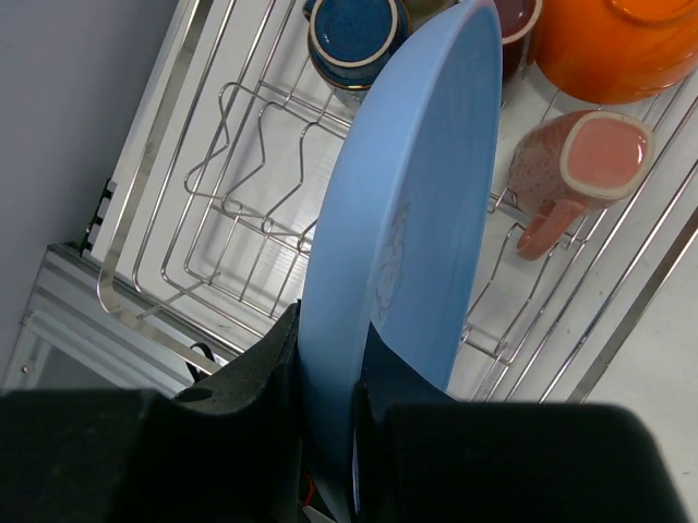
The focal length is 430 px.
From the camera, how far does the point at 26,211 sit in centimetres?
37.6

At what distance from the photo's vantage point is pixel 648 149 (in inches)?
8.51

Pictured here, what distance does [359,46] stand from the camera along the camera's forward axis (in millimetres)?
242

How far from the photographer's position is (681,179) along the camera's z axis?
31.7cm

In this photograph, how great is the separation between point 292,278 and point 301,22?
0.708ft

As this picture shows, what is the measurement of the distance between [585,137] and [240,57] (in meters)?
0.283

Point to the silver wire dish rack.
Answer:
(233, 163)

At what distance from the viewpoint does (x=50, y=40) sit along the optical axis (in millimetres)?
315

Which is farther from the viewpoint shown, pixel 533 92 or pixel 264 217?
pixel 264 217

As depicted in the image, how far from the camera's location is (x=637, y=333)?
0.336 m

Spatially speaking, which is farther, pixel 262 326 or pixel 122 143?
pixel 122 143

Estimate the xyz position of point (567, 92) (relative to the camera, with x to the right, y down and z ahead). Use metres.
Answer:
(0.154, -0.121, 0.296)

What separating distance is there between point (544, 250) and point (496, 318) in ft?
0.351

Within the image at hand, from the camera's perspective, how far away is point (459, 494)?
3.0 centimetres

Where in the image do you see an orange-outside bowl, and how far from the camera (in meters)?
(616,45), 0.248 meters

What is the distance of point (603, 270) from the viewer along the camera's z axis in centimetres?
33.5

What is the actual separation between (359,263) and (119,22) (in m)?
0.391

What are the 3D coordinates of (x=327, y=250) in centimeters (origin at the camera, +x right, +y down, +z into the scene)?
(-0.4, -0.3, 9.3)

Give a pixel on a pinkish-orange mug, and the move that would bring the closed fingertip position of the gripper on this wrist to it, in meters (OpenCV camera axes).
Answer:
(578, 169), offset (0.127, -0.067, 0.073)

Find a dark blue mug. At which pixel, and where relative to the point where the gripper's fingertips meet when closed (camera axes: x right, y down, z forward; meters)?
(353,38), offset (0.010, -0.147, 0.093)

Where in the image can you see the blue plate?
(404, 219)

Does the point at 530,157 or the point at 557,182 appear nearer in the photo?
the point at 557,182
